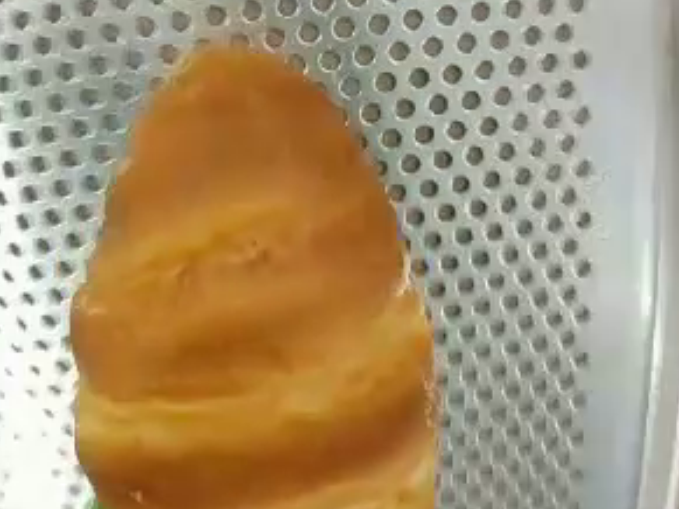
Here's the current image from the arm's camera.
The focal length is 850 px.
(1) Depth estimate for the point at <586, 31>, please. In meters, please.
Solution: Depth: 0.197 m.
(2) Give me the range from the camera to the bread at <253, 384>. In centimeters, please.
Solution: The bread at <253, 384> sits about 9.7 cm away.
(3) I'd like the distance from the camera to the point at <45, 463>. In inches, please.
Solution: That's 9.1 in.
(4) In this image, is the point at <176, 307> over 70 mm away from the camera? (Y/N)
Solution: Y
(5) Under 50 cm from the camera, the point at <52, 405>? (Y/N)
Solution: Y
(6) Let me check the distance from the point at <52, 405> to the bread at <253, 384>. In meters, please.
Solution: Somewhere around 0.147 m.
